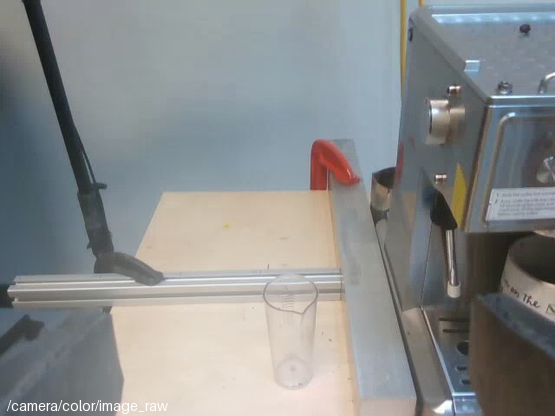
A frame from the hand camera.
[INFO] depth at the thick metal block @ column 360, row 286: 58cm.
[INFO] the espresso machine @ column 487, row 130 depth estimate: 32cm.
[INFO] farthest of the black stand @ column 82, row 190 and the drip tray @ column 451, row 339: The black stand.
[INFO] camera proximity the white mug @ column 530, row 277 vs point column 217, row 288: The white mug @ column 530, row 277.
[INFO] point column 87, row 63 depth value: 112cm.
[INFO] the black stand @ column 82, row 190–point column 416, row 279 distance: 68cm.
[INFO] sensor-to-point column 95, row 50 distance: 111cm.
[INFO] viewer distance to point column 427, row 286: 53cm.
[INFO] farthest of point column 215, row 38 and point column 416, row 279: Point column 215, row 38.
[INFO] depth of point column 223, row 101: 116cm.
